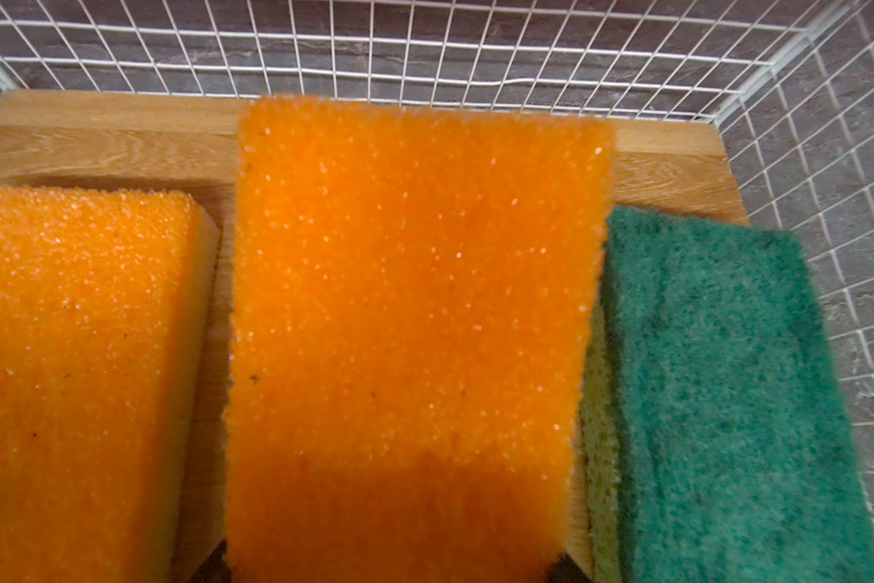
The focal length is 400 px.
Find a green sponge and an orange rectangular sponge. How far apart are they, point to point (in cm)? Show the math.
Green sponge: at (751, 569), depth ≈ 9.8 cm
Orange rectangular sponge: at (423, 224), depth ≈ 6.4 cm
Offset across the image ≈ 11.2 cm
Depth offset = 9.8 - 6.4 = 3.4 cm
Total distance = sqrt(offset across the image^2 + depth offset^2) = sqrt(11.2^2 + 3.4^2) = 11.7 cm
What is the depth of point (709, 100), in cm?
16.6
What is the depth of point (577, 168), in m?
0.064
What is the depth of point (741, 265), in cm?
12.6
